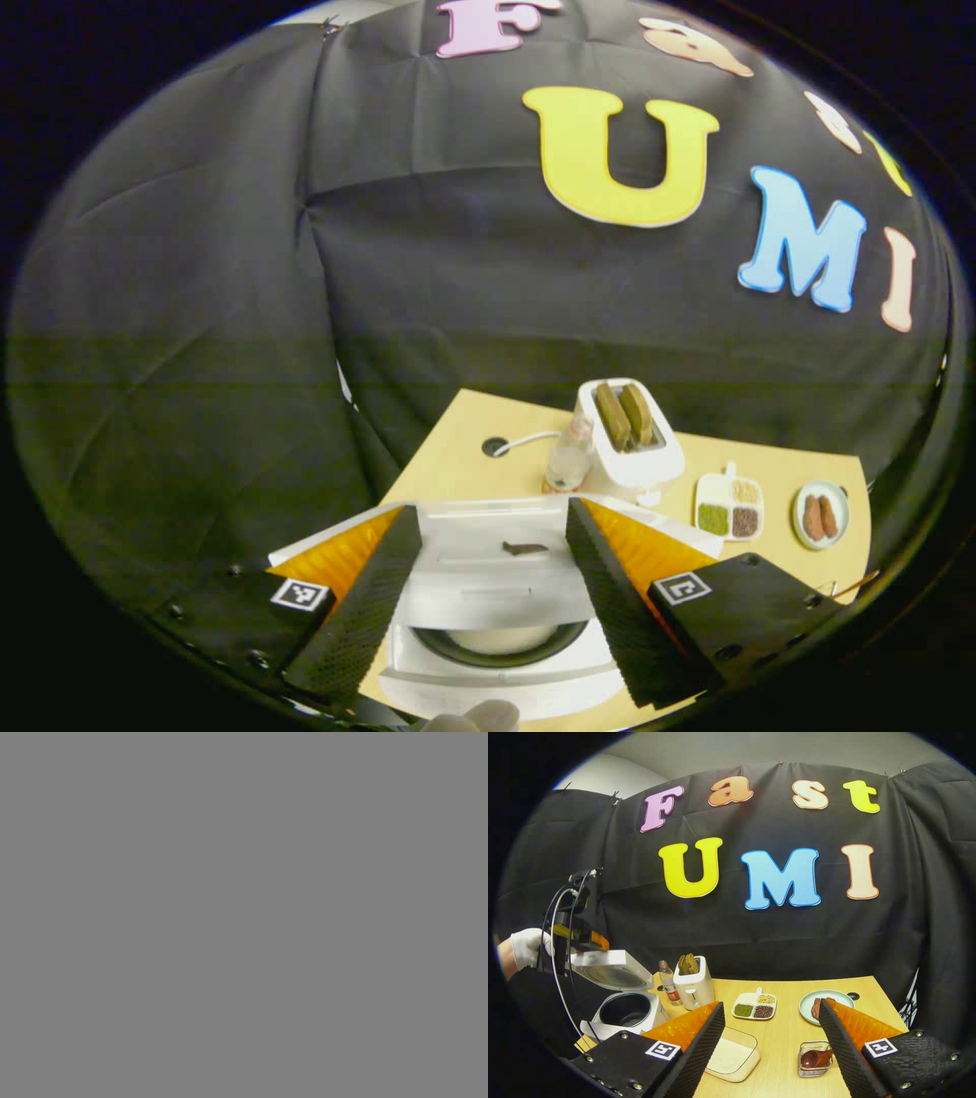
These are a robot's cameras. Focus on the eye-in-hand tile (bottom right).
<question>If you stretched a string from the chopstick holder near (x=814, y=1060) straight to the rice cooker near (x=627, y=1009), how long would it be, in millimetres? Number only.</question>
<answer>563</answer>
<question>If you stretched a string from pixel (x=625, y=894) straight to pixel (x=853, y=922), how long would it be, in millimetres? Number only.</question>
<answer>1204</answer>
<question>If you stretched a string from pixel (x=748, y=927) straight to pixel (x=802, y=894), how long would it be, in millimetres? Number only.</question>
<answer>298</answer>
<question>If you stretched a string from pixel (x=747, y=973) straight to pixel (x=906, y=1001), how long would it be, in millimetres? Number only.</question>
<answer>959</answer>
